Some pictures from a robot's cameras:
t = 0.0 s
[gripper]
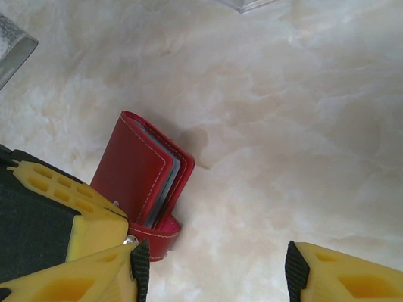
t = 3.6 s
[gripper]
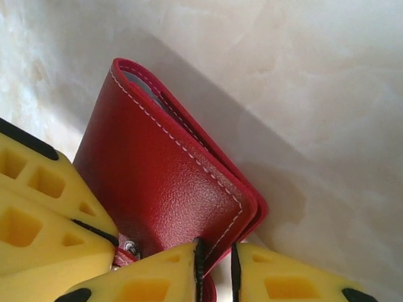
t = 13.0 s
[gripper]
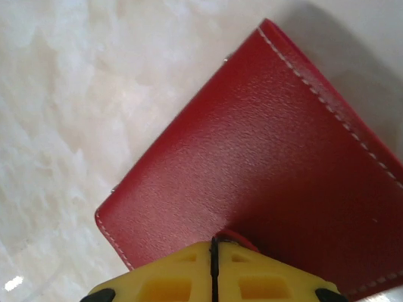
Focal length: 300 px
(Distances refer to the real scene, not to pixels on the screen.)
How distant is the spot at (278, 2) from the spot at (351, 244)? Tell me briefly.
Best guess: 7.3 cm.
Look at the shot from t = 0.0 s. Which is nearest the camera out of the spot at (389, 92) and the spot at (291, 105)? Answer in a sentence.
The spot at (389, 92) is closest.
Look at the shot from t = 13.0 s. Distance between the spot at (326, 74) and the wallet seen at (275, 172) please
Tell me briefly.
3.3 cm or so.
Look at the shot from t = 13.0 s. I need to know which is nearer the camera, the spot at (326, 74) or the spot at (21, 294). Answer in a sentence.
The closer one is the spot at (326, 74).
